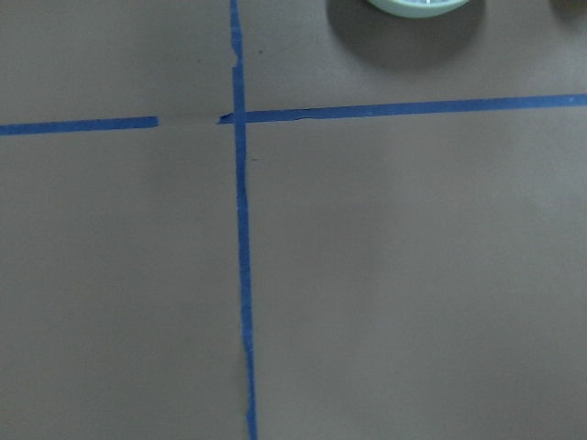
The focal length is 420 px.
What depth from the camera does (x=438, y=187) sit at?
0.36 meters

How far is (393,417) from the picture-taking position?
0.35 metres

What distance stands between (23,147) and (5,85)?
59 millimetres

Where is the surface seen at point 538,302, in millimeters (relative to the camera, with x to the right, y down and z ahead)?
(203, 70, 353)

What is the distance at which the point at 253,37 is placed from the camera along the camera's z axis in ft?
1.22

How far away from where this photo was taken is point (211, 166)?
0.37 m

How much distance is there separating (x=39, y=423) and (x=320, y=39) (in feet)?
1.36

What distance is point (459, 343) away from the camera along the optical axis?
354 millimetres

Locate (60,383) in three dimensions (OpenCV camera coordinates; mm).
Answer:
(-203, 144, 368)

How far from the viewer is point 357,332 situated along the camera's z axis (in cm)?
35.8

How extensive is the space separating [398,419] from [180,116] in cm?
31.8

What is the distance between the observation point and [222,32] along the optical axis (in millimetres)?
373

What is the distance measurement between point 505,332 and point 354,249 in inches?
5.61

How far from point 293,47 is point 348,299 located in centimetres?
22.3

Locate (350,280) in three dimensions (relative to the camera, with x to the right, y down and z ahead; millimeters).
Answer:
(48, 52, 360)

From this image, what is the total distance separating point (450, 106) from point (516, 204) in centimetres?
10.0

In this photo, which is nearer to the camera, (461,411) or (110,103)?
(461,411)

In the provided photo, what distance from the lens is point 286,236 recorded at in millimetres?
364

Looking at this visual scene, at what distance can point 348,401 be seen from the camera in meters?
0.36
